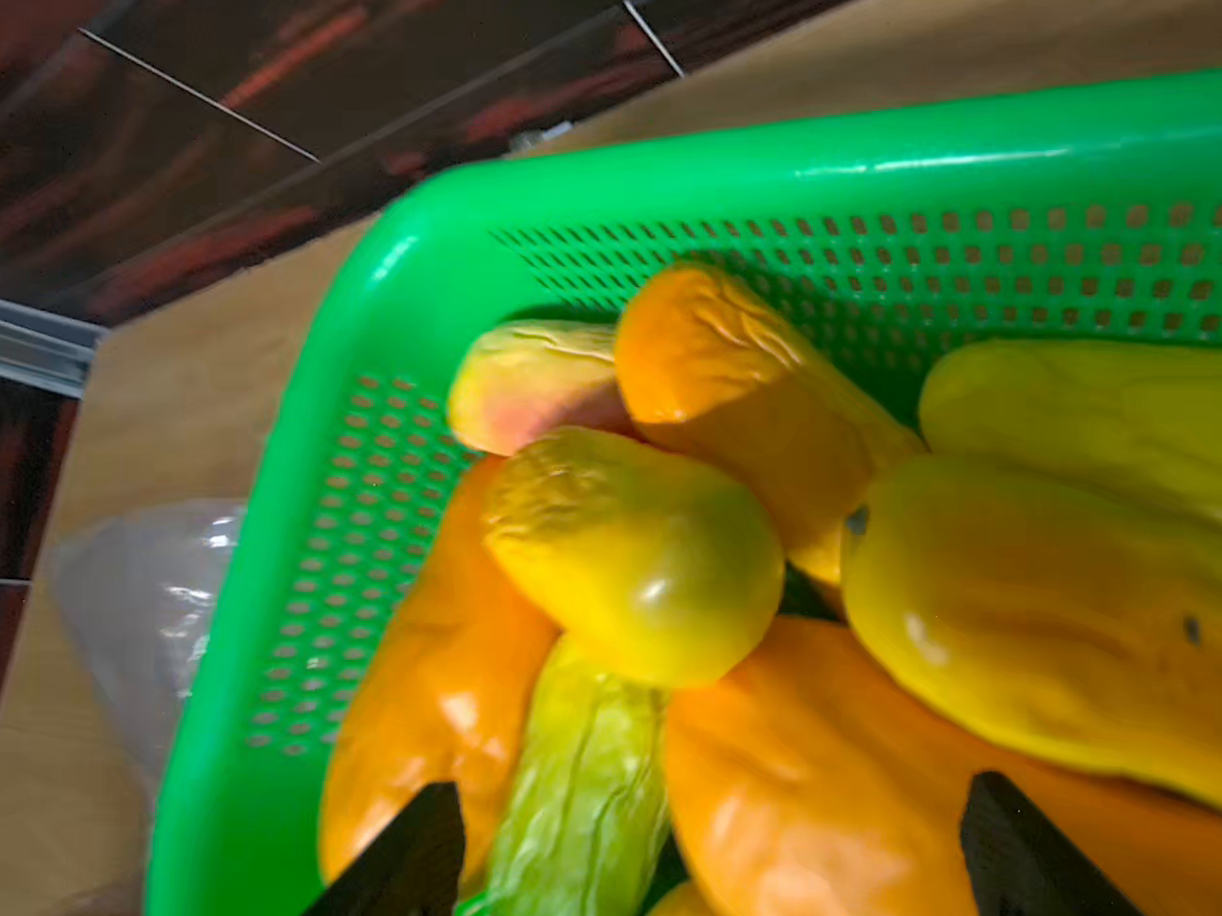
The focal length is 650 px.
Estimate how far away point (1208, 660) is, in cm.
12.4
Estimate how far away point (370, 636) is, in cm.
25.5
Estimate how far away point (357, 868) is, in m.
0.079
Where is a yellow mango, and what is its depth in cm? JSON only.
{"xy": [629, 536], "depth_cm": 14.6}
